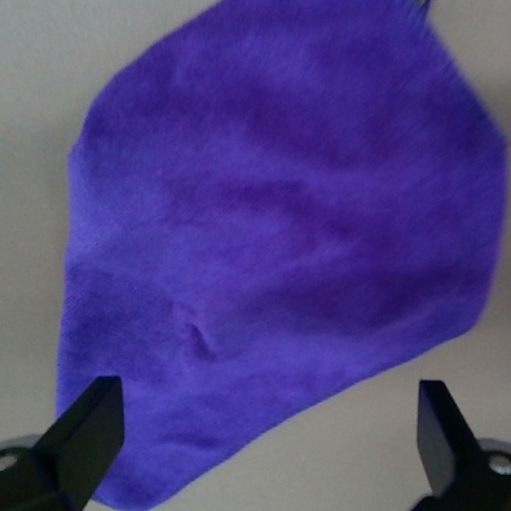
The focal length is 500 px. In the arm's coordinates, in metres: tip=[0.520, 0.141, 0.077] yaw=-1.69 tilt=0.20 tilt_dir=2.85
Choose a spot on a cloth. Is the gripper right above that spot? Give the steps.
Cloth: at (281, 207)
Where the gripper would land: (288, 289)
Offset right in the image ≈ -0.002 m
Offset up in the image ≈ 0.040 m
Image right, in the arm's axes = (cos(yaw), sin(yaw)) = (cos(-1.69), sin(-1.69)) = (-0.119, -0.993)
Image up, in the arm's axes = (-sin(yaw), cos(yaw)) = (0.993, -0.119)
Move = offset right * image right + offset up * image up = -0.002 * (-0.119, -0.993) + 0.040 * (0.993, -0.119) = (0.040, -0.003) m
New position = tip + move = (0.520, 0.141) + (0.040, -0.003) = (0.560, 0.138) m
Length of the move = sqrt(0.040^2 + (-0.003)^2) = 0.040 m
Lined up (within 0.02 m)? 0.040 >= 0.02, so no
